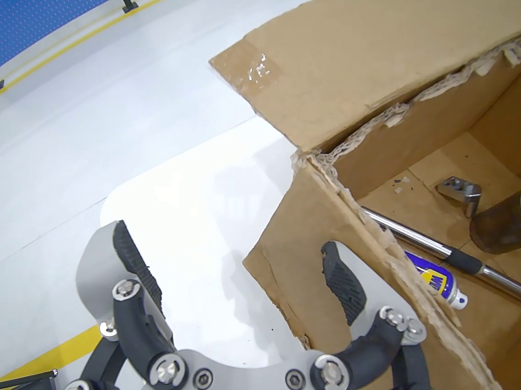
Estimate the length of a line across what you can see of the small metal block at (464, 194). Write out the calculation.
Physical span ≈ 4.4 cm
Opposite edges: (447, 179), (477, 205)
Apparent span = √((477 - 447)² + (205 - 179)²) = 40 px
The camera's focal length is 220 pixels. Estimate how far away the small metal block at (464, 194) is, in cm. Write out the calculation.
Distance = focal length × physical span / apparent span = 220 × 4.4 / 40 = 24.2 cm
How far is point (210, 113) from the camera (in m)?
1.223
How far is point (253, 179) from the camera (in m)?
0.301
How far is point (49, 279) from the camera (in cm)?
101.3
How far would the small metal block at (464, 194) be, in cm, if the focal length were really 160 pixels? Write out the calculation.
Distance = focal length × physical span / apparent span = 160 × 4.4 / 40 = 17.6 cm
